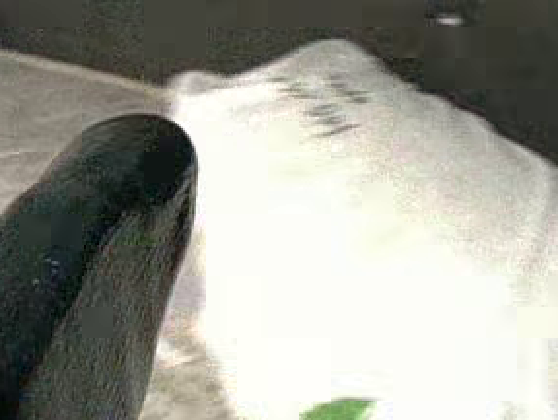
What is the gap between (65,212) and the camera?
7.9 centimetres

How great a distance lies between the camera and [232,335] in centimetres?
56.3

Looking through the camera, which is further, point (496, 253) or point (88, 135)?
point (496, 253)

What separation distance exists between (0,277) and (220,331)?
511mm

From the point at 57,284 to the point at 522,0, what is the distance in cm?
76.8

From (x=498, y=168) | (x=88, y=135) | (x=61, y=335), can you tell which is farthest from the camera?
(x=498, y=168)

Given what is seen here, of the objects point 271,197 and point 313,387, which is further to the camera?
point 271,197

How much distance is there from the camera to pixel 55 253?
7.4cm

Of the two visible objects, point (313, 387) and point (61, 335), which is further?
point (313, 387)

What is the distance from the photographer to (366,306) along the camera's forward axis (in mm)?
511

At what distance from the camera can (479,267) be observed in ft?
1.661

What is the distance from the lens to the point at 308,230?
57.8cm

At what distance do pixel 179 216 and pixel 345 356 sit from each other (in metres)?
0.405

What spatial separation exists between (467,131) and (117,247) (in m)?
0.597

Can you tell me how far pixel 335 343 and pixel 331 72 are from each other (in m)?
0.331

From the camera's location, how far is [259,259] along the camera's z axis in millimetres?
583

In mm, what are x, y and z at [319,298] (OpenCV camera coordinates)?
(28, 57, 531)

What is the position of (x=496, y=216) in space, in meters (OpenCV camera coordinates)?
(0.152, 0.005, 0.540)

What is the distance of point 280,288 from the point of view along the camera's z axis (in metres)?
0.555

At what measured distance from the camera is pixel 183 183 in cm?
10.2

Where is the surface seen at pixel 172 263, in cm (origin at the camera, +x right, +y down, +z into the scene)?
(-1.3, 0.6, 10.3)

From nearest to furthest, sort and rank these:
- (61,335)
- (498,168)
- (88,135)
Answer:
(61,335), (88,135), (498,168)

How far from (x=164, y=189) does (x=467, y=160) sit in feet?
1.747
